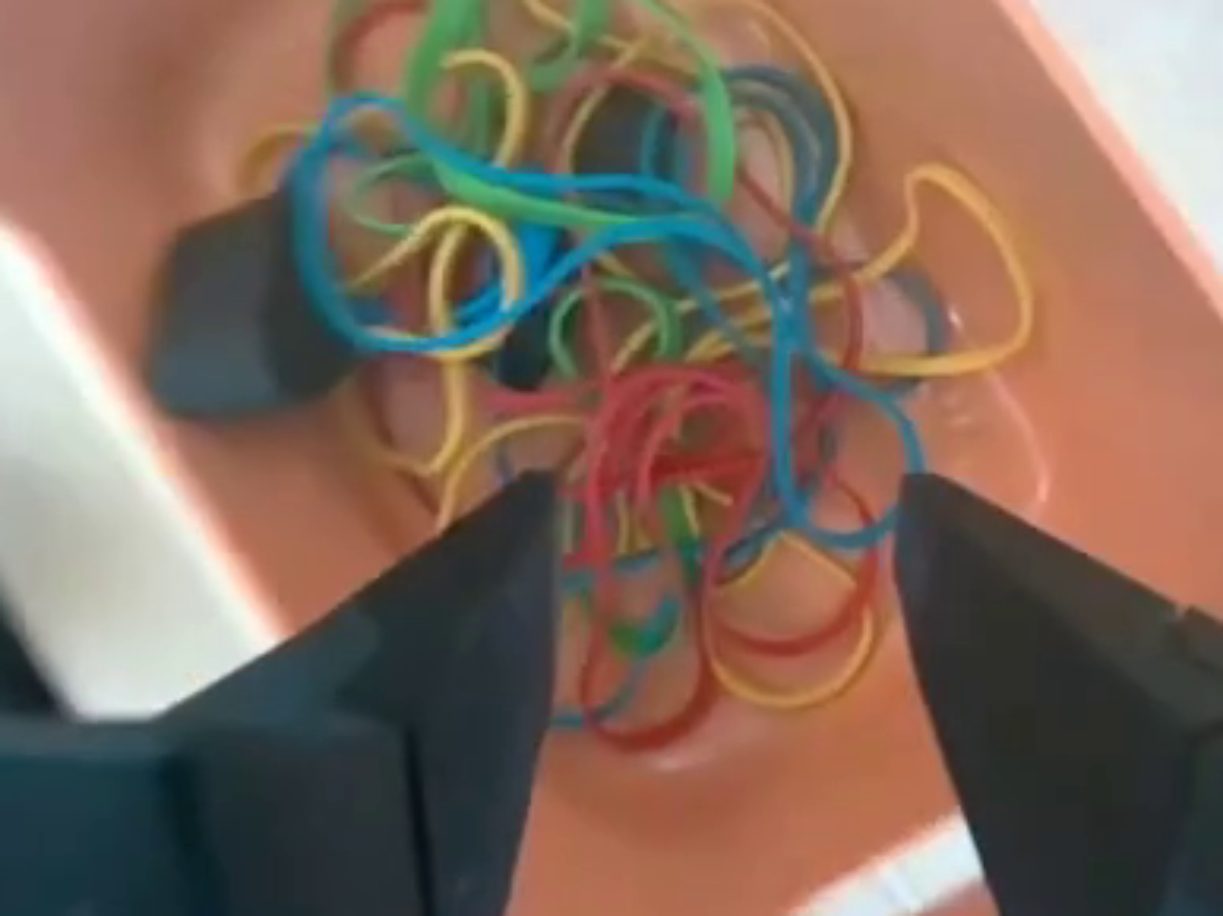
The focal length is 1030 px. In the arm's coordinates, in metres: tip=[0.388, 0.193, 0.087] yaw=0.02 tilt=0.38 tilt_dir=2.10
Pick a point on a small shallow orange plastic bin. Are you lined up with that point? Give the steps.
Small shallow orange plastic bin: at (58, 26)
Spot straight below the gripper: (766, 452)
Gap right in the image ≈ -0.117 m
Gap up in the image ≈ 0.072 m
Image right, in the arm's axes = (cos(yaw), sin(yaw)) = (cos(0.02), sin(0.02)) = (1.000, 0.020)
Image up, in the arm's axes = (-sin(yaw), cos(yaw)) = (-0.020, 1.000)
Move = gap right × image right + gap up × image up = -0.117 × (1.000, 0.020) + 0.072 × (-0.020, 1.000) = (-0.118, 0.070) m
New position = tip + move = (0.388, 0.193) + (-0.118, 0.070) = (0.270, 0.263) m
Length of the move = √((-0.118)² + 0.070²) = 0.137 m
Lined up (within 0.02 m)? 0.137 ≥ 0.02, so no
